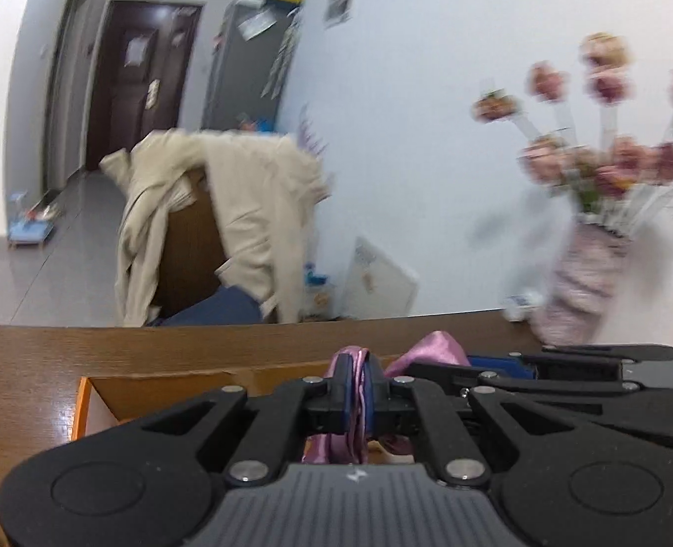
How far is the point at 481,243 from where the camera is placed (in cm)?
91.4

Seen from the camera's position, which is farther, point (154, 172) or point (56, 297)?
point (56, 297)

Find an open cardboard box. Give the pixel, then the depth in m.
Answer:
[162, 390], 0.278 m

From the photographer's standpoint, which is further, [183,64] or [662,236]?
[183,64]

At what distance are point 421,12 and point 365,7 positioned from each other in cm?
53.4

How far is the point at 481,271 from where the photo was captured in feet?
2.998

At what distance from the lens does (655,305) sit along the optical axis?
0.489m

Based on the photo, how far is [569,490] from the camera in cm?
4.5

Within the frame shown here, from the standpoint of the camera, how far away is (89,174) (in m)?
3.494

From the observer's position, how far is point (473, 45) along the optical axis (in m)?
0.888

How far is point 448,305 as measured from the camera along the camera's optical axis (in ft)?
3.376

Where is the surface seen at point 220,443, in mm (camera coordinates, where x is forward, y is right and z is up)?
(73, -26, -38)

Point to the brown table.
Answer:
(24, 353)

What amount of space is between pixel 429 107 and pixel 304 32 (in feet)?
5.581

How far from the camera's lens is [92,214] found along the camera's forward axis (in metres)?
2.552

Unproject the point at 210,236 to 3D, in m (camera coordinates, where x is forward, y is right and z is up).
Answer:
(0.907, -0.322, 0.095)

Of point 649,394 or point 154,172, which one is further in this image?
point 154,172

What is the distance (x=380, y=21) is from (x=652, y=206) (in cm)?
135.1

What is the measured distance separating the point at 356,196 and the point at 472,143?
2.173 feet
